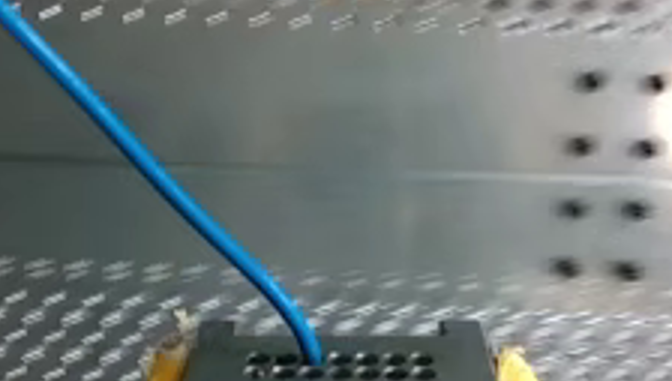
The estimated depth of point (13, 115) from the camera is 44.6 cm.
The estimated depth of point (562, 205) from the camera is 44.6 cm.
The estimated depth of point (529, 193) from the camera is 44.6 cm.
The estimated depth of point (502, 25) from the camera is 43.4 cm.
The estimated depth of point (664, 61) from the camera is 43.5 cm.
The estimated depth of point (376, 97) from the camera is 44.1 cm.
